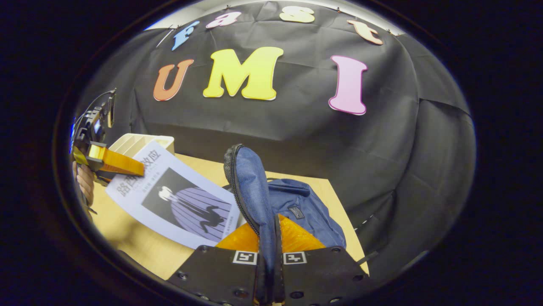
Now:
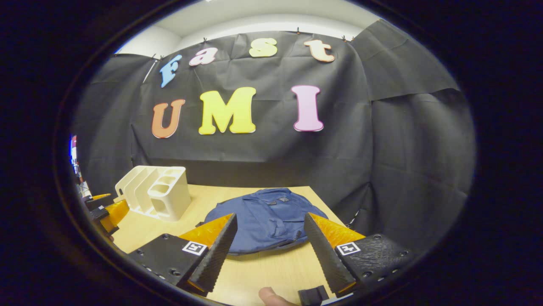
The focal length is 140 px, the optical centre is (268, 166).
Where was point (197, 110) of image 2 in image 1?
[205, 70]
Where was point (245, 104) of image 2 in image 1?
[267, 65]
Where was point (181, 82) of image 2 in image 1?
[193, 43]
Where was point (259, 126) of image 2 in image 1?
[281, 93]
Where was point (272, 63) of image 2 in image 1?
[308, 29]
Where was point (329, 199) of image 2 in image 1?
[347, 200]
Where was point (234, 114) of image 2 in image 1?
[250, 76]
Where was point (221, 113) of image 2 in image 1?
[234, 73]
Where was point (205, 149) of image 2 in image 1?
[207, 115]
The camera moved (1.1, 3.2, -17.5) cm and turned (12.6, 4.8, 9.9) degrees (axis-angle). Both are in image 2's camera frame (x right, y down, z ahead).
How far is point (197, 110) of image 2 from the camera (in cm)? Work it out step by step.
Match in image 1: (205, 70)
Lens distortion: too large to triangulate
Estimated depth ≈ 71.5 cm
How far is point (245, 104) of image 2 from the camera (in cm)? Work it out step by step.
Match in image 1: (267, 65)
Lens distortion: too large to triangulate
Estimated depth ≈ 69.4 cm
